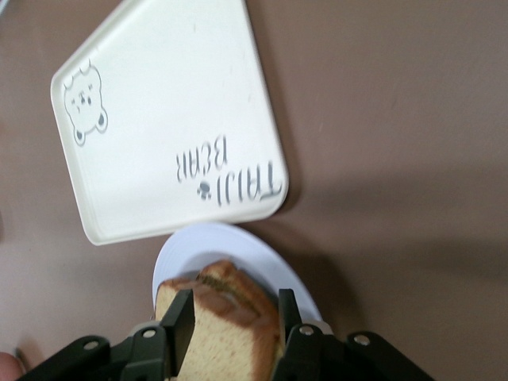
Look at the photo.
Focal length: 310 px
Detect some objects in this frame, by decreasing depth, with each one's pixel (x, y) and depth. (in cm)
1. white rectangular tray: [164, 118]; 35.0 cm
2. white plate: [192, 248]; 31.4 cm

